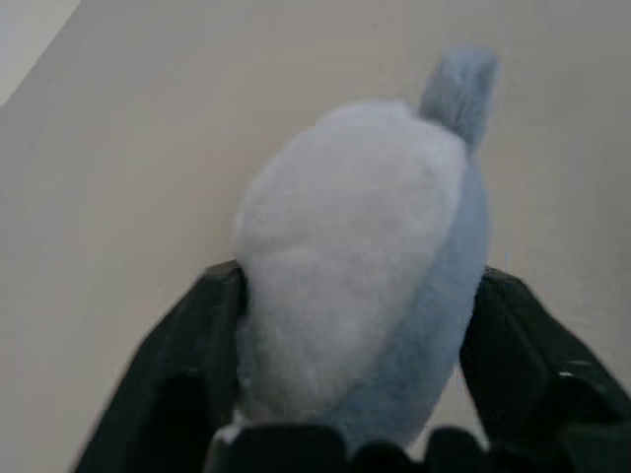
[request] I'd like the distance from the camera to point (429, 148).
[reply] 78 mm.
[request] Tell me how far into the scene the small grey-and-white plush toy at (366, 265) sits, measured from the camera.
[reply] 74 mm.
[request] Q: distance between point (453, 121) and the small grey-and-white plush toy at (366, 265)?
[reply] 35 mm.
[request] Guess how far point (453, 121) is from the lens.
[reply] 80 mm.
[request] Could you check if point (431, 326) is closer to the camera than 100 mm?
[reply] Yes.
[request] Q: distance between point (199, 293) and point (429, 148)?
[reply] 54 mm.
